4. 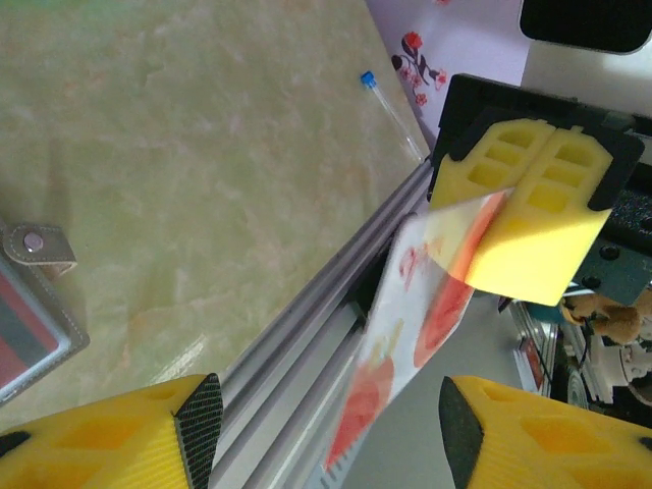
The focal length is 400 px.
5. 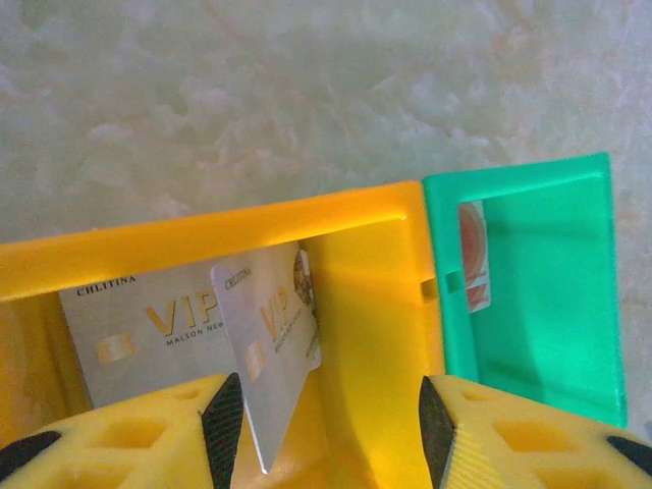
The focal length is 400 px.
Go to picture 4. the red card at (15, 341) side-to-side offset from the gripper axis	left by 16.1 cm
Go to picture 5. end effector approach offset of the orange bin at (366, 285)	5.3 cm
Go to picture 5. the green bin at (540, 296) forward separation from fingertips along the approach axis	11.3 cm
